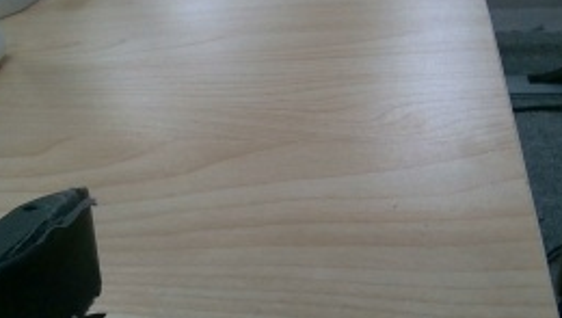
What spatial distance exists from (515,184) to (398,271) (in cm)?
5.6

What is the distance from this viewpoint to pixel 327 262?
0.491 ft

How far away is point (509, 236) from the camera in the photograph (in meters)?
0.147

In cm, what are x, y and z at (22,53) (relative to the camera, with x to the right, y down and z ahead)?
(-16.6, -6.8, 30.6)

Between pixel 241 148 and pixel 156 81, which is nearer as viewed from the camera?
pixel 241 148

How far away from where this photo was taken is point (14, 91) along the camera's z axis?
26.7cm

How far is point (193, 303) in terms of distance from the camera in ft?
0.476

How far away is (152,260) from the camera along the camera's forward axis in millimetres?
161

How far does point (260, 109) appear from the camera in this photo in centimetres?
22.0

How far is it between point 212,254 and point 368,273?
2.07 inches

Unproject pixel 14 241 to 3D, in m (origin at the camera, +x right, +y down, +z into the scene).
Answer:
(-0.039, 0.012, 0.069)

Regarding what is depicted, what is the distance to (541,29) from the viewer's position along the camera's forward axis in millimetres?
1502

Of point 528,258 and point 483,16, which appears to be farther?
point 483,16

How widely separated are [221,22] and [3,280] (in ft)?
0.837

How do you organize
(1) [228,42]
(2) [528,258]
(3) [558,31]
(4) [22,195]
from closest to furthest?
(2) [528,258] → (4) [22,195] → (1) [228,42] → (3) [558,31]

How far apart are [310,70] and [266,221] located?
0.101 meters

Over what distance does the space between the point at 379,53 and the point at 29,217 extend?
0.200 meters

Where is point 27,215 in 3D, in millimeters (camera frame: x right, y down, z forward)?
(-42, 9, 78)

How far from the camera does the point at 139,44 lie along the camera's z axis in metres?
0.291

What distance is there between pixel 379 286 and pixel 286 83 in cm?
12.3

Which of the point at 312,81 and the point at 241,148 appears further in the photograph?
the point at 312,81

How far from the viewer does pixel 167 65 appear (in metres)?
0.265

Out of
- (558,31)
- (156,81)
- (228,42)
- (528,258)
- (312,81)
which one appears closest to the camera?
(528,258)
